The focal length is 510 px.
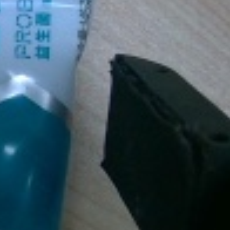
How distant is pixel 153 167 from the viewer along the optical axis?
0.09m

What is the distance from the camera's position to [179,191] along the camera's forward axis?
0.08m

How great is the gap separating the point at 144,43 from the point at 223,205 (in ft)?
0.23

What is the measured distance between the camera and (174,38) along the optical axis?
0.477 feet

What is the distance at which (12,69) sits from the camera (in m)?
0.12

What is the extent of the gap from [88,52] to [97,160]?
29 mm

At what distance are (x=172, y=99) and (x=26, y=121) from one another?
1.57 inches

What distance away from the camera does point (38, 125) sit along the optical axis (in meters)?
0.12

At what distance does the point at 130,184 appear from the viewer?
0.319 feet

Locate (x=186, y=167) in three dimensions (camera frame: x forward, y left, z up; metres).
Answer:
(0.079, -0.009, -0.007)

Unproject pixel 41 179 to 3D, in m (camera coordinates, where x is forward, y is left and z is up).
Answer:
(0.118, 0.017, -0.015)

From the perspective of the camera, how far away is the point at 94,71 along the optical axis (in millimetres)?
141

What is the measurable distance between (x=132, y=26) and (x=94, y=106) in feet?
0.08

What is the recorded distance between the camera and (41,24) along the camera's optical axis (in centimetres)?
11.8

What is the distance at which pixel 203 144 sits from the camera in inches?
3.06

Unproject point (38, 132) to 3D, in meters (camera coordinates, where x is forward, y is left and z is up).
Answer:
(0.117, 0.017, -0.004)

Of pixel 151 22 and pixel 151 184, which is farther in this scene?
pixel 151 22

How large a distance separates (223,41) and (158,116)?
0.227 feet
